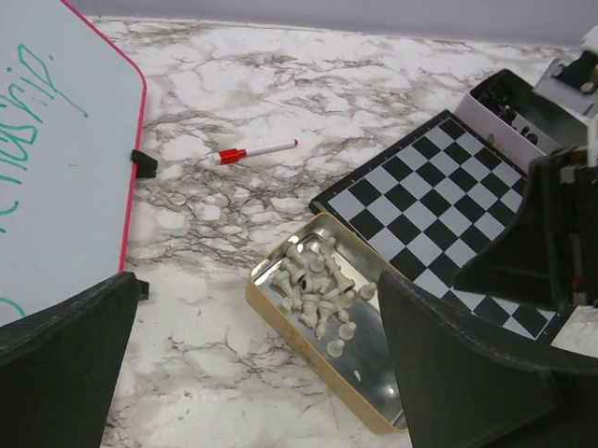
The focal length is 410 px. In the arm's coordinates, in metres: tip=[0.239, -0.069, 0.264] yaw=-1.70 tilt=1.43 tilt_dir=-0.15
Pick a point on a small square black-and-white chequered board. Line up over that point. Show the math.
Small square black-and-white chequered board: pixel (428, 201)
Going straight down, the gripper lands at: (224, 397)
Offset right in the image ≈ 0.232 m
Offset up in the image ≈ 0.226 m
Image right, in the arm's axes = (cos(yaw), sin(yaw)) = (cos(-1.70), sin(-1.70)) = (-0.129, -0.992)
Image up, in the arm's axes = (-sin(yaw), cos(yaw)) = (0.992, -0.129)
Move = offset right × image right + offset up × image up = 0.232 × (-0.129, -0.992) + 0.226 × (0.992, -0.129) = (0.194, -0.259) m
New position = tip + move = (0.239, -0.069) + (0.194, -0.259) = (0.433, -0.328) m
Distance to move = √(0.194² + (-0.259)²) = 0.324 m
Lined up before moving (within 0.02 m)? 0.324 ≥ 0.02, so no
